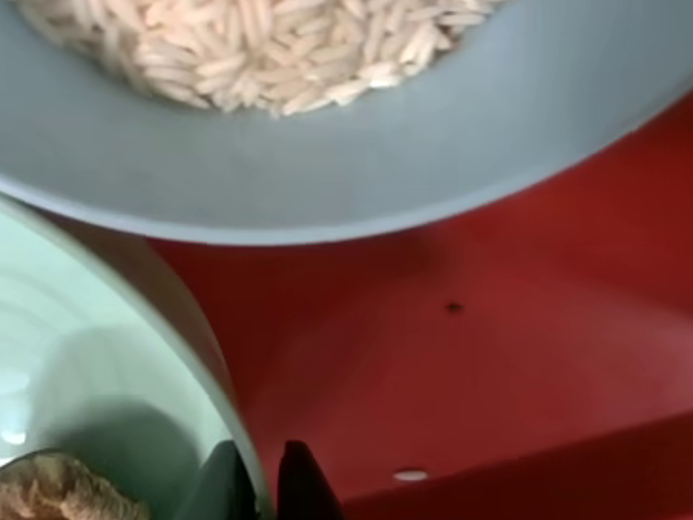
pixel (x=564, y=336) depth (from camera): 12.5 cm
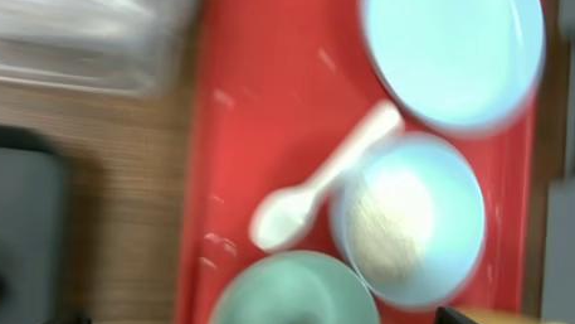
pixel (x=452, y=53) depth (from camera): 36.7 cm
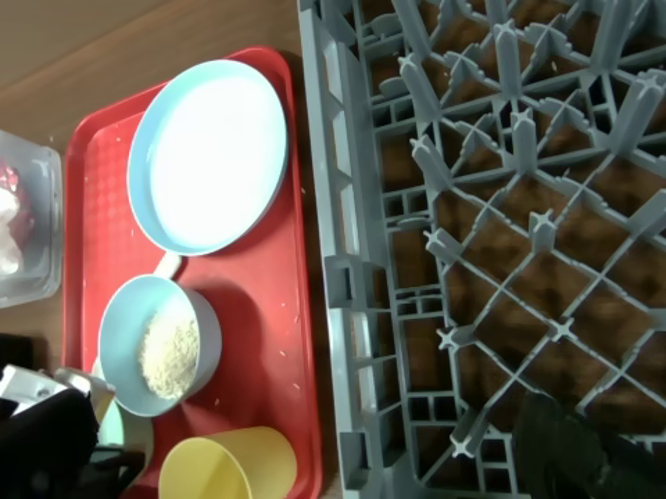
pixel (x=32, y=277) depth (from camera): 50.0 cm
